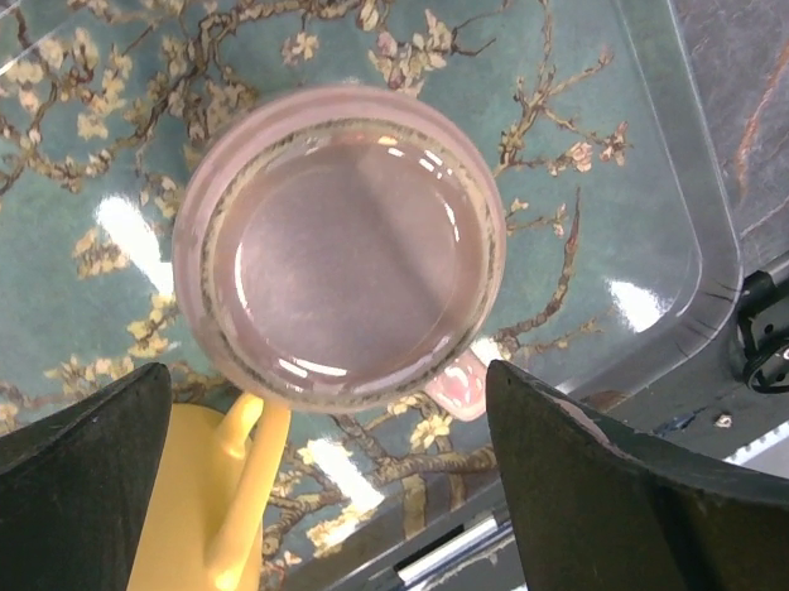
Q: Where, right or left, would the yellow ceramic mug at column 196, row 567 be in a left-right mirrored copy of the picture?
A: right
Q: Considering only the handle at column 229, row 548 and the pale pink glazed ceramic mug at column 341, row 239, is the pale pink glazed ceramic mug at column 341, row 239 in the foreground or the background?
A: the foreground
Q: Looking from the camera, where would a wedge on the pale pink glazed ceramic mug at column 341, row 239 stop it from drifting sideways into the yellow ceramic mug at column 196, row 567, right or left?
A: left
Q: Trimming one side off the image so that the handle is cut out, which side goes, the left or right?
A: left
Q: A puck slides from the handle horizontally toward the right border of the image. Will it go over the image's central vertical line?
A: yes
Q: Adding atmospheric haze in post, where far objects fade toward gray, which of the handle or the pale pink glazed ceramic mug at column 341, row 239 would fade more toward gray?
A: the handle
